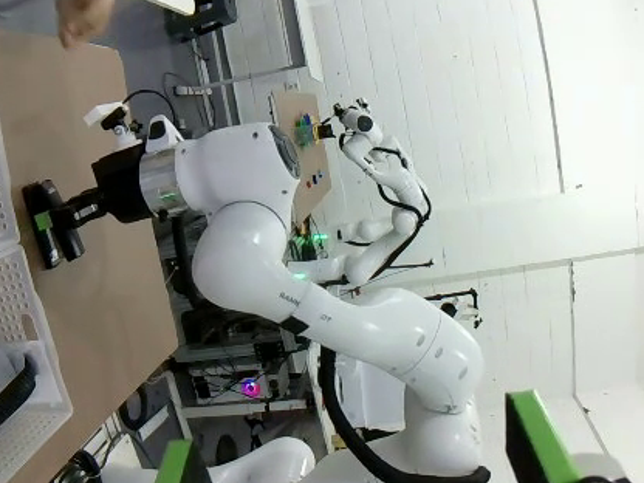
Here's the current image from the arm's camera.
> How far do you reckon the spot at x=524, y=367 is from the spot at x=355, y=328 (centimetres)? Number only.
422.8
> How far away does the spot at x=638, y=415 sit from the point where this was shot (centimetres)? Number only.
383.6
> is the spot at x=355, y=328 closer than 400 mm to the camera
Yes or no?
No
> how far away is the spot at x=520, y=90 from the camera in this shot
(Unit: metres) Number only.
3.962
